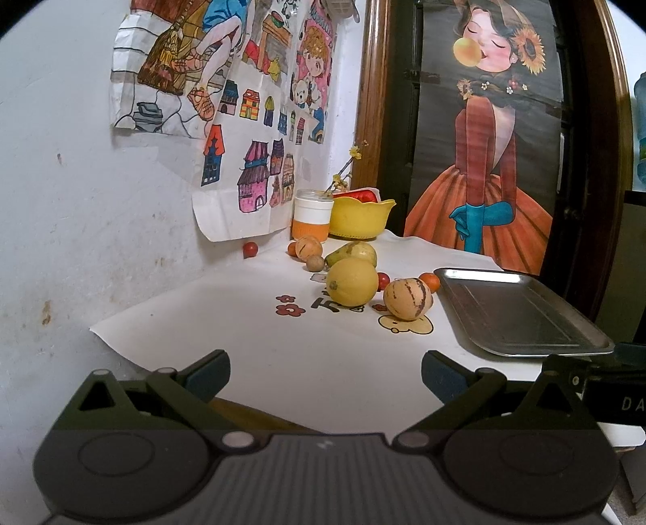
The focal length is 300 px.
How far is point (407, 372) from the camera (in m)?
0.222
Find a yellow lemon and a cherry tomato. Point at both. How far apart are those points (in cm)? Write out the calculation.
Yellow lemon: at (353, 279), depth ≈ 31.5 cm
Cherry tomato: at (250, 250), depth ≈ 46.2 cm
Difference in the image plane ≈ 15.5 cm
Depth difference = 46.2 - 31.5 = 14.7 cm
Distance = √(difference in the image plane² + depth difference²) = √(15.5² + 14.7²) = 21.4 cm
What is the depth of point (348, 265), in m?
0.323
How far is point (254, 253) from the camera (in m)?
0.468
